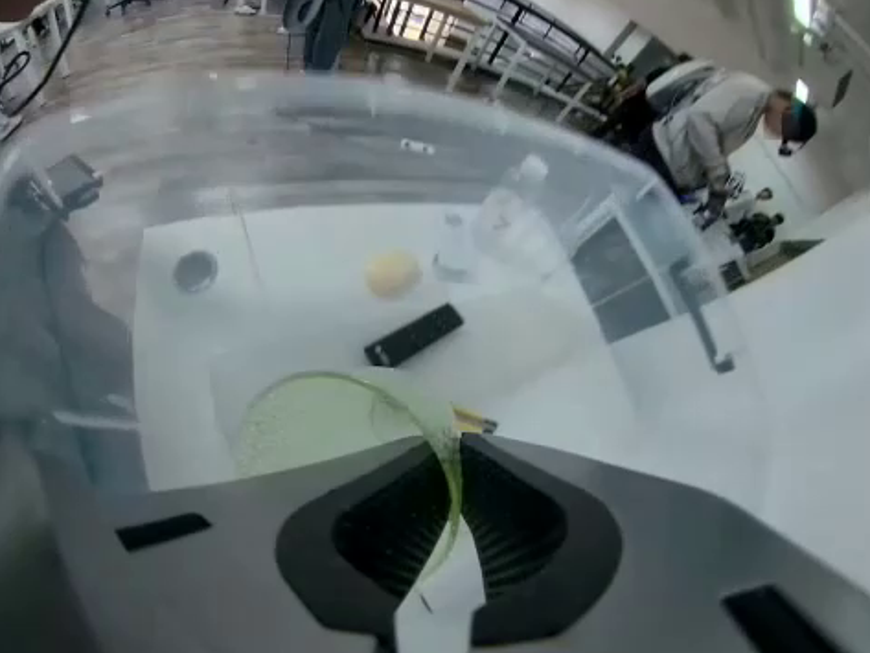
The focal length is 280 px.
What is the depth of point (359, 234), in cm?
44.0
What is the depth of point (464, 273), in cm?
48.4
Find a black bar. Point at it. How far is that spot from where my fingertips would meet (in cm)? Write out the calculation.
Where the fingertips would meet: pixel (442, 436), depth ≈ 10.7 cm
Black bar: pixel (412, 337), depth ≈ 39.1 cm
Ahead = object depth - fingertip depth = 39.1 - 10.7 = 28.4 cm
Right of the fingertips ≈ -6.0 cm
Down from the fingertips ≈ -0.7 cm
Straight-line distance = sqrt(ahead^2 + right^2 + down^2) = sqrt(28.4^2 + (-6.0)^2 + (-0.7)^2) = 29.0 cm
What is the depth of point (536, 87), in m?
3.235
